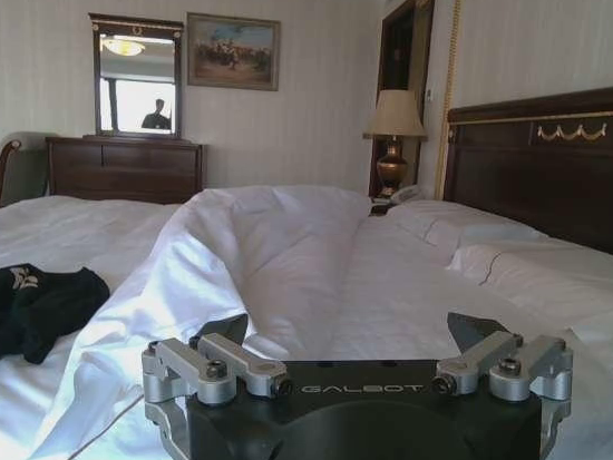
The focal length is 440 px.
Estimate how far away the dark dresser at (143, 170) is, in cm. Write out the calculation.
Real size ≈ 114.2 cm
Edges: (49, 166), (203, 173)
Size in the image = sqrt((203 - 49)^2 + (173 - 166)^2) = 154 px
Depth = focal length * real size / size in the image = 440 * 114.2 / 154 = 326.3 cm
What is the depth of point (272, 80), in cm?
394.7
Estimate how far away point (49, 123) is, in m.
3.695
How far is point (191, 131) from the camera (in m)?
3.913
